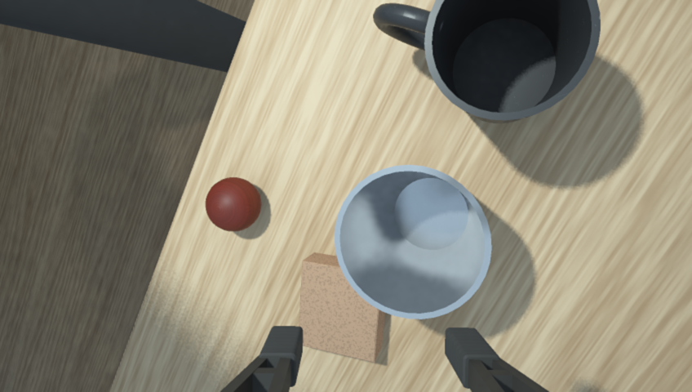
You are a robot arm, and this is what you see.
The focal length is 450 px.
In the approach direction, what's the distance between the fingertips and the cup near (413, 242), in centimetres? About 17.6 centimetres.
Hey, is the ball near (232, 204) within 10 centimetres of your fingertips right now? no
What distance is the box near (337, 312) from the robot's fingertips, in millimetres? Approximately 183 millimetres.
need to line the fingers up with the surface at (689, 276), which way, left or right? Pretty sure it's right.
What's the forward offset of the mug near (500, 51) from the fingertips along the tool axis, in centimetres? About 14.9 centimetres.
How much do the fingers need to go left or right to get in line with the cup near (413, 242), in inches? Something like 1.6 inches to the right.
